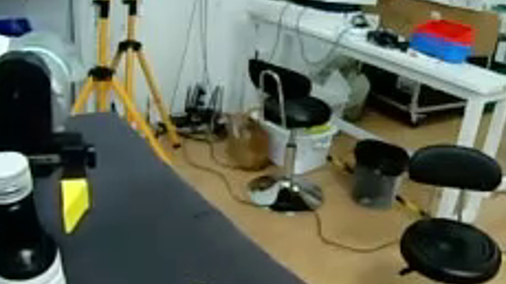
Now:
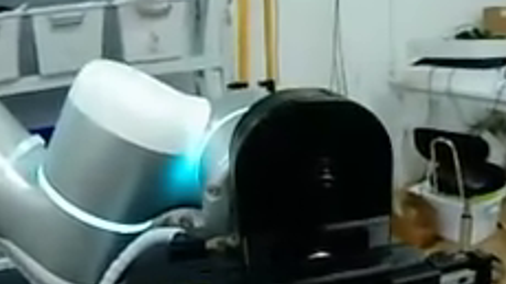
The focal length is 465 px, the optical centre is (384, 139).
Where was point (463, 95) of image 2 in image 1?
[307, 34]
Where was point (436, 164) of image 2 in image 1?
[265, 93]
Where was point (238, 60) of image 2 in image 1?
out of view
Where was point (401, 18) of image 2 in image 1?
out of view
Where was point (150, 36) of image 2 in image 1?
out of view
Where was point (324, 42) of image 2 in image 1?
out of view
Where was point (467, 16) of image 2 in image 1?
out of view
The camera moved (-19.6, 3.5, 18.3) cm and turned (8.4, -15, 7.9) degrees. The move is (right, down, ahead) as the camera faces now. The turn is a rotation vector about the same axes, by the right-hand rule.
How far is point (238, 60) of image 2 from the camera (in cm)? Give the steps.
In image 1: out of view, so can't triangulate
Estimated depth ≈ 173.1 cm
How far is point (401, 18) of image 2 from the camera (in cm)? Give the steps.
In image 1: out of view, so can't triangulate
Estimated depth ≈ 283.8 cm
